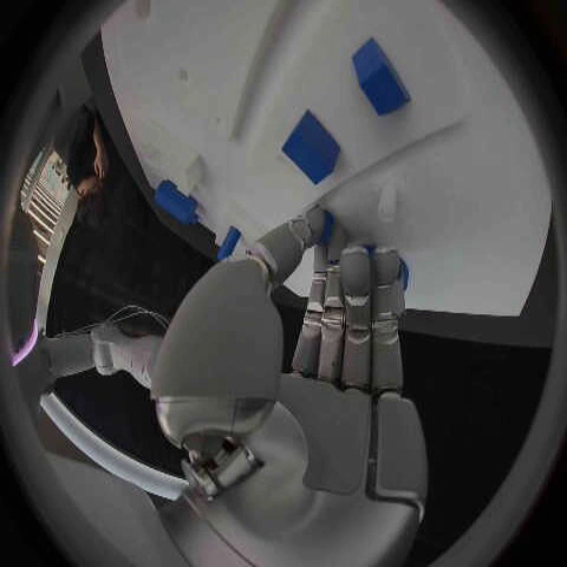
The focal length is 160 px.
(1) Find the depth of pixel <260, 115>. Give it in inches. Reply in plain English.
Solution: The z-distance from the camera to pixel <260, 115> is 2.9 inches.
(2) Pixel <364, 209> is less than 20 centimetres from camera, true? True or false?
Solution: true
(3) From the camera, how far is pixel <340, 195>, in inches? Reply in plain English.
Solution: The z-distance from the camera to pixel <340, 195> is 4.0 inches.
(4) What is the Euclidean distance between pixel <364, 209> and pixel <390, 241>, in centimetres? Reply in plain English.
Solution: As the crow flies, pixel <364, 209> to pixel <390, 241> is 3.2 centimetres.
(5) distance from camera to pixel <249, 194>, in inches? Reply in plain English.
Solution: In camera coordinates, pixel <249, 194> has a depth of 5.6 inches.
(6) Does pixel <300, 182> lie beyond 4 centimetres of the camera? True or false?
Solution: true
